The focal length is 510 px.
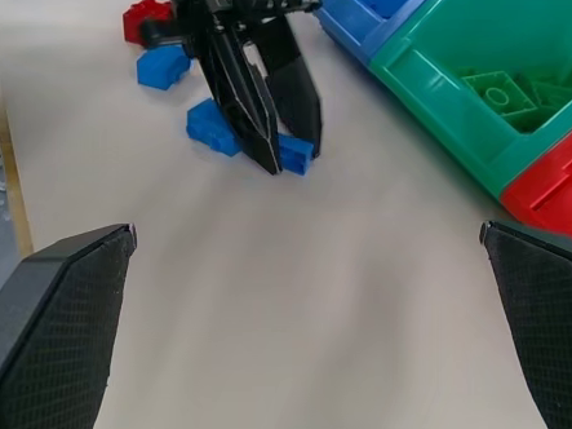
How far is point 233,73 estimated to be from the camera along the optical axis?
9.59 inches

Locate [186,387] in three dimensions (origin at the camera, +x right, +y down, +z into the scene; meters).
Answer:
(-0.034, 0.059, 0.178)

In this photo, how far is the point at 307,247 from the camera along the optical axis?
232 millimetres

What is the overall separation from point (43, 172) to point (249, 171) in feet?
0.328

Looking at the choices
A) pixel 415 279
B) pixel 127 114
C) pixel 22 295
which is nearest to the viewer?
pixel 22 295

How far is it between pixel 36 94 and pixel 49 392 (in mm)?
263

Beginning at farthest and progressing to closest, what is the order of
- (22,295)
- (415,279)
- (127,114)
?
(127,114) → (415,279) → (22,295)

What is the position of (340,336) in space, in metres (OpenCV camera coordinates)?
(0.021, 0.047, 0.201)

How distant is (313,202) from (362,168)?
4.0cm

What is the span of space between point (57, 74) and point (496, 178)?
256 millimetres

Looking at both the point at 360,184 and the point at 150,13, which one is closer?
the point at 360,184

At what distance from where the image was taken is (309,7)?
27.1 cm

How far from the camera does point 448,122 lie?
0.864 feet

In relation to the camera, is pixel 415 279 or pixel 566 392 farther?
pixel 415 279

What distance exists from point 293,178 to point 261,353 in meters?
0.101

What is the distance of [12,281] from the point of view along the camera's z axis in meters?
0.070

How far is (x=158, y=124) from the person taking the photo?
28.3 centimetres

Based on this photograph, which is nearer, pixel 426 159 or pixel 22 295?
pixel 22 295

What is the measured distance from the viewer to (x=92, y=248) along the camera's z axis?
8.3 cm

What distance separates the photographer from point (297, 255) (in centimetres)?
22.8

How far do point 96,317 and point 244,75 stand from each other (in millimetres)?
183

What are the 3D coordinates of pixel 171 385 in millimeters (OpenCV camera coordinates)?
(-40, 59, 177)

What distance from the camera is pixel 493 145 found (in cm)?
24.3
